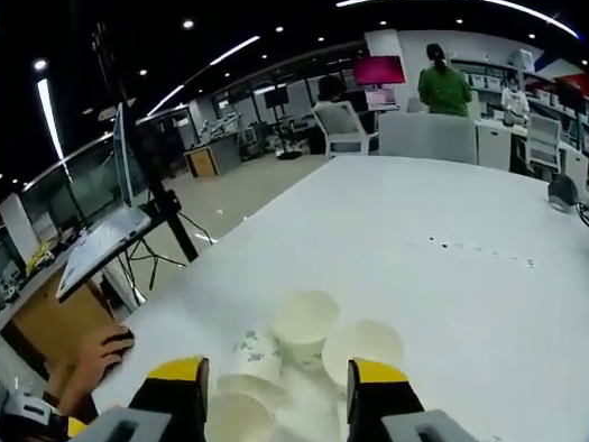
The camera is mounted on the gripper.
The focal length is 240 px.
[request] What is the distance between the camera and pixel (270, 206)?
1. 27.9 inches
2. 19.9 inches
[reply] 1
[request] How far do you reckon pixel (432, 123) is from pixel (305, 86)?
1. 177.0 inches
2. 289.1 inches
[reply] 1
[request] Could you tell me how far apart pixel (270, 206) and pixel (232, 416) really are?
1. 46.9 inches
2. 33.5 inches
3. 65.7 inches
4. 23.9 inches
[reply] 4
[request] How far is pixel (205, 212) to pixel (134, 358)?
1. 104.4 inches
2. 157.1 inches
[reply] 1
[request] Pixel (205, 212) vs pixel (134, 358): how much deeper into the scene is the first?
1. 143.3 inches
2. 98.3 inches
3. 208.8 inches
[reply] 2
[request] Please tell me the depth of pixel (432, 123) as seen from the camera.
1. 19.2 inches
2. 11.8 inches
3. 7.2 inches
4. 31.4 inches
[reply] 4
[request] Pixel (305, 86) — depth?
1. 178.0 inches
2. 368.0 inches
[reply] 1
